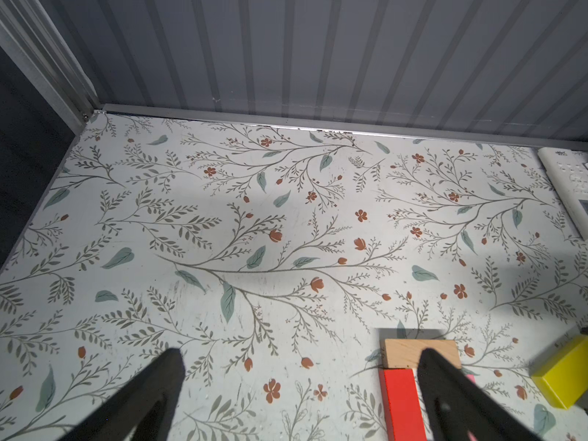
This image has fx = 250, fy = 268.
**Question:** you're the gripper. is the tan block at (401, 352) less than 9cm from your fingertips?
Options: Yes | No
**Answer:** No

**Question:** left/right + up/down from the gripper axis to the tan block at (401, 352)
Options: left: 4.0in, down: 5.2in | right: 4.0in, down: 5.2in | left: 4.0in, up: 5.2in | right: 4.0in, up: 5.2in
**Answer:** right: 4.0in, down: 5.2in

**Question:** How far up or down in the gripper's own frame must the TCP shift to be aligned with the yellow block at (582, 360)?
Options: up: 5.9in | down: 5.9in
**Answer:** down: 5.9in

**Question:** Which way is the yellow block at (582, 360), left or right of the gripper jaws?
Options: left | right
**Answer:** right

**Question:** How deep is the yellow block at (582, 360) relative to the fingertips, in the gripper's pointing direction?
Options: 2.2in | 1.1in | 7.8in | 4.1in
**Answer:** 4.1in

